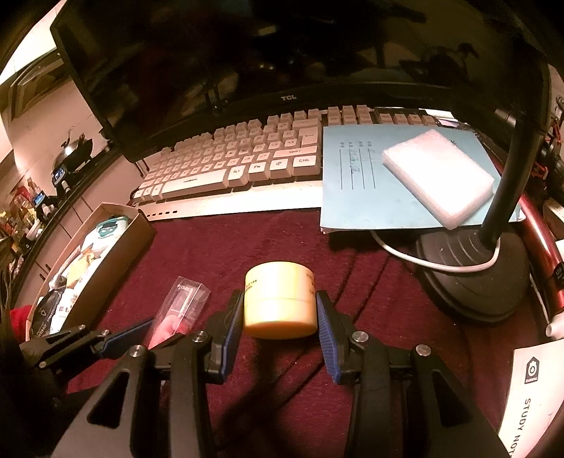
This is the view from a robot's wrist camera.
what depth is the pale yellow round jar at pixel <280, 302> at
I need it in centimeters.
10.1 centimeters
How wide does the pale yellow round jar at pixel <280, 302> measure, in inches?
1.5 inches
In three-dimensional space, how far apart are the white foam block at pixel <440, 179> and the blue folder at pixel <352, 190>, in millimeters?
69 millimeters
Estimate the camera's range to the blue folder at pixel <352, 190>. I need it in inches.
6.0 inches
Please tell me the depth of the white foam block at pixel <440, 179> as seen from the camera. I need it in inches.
4.7 inches
